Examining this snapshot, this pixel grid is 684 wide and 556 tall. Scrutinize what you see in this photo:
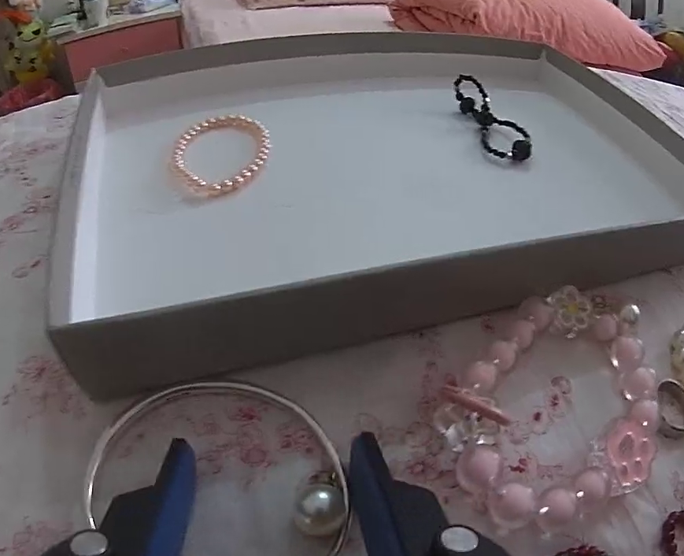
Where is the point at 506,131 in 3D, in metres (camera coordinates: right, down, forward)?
(0.099, -0.088, 0.267)

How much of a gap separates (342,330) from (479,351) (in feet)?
0.160

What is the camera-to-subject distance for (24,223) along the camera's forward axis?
19.0cm

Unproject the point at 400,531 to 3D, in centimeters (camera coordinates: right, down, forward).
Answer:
(1.2, 4.4, 7.7)

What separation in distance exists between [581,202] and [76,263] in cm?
22.7

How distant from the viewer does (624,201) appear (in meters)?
0.232

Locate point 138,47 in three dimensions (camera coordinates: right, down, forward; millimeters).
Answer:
(-717, -885, 1549)

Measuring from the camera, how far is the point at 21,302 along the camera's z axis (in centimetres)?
15.6

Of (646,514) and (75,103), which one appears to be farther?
(75,103)

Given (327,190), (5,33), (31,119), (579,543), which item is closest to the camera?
(579,543)

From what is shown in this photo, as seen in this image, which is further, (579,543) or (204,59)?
(204,59)

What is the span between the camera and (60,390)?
5.17 inches

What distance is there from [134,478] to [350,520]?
2.35 inches

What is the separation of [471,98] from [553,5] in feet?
3.709

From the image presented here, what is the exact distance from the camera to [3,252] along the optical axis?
0.576 feet

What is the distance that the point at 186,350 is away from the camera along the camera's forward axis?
0.124 m

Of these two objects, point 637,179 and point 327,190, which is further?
point 637,179

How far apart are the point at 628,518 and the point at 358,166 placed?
0.597ft

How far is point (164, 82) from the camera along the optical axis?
25.8 centimetres

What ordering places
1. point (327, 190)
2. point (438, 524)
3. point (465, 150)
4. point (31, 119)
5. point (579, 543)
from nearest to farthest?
point (438, 524)
point (579, 543)
point (327, 190)
point (465, 150)
point (31, 119)

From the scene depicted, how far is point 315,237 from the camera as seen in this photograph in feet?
0.612

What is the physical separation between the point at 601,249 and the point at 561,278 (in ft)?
0.063

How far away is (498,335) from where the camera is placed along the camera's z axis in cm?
16.0
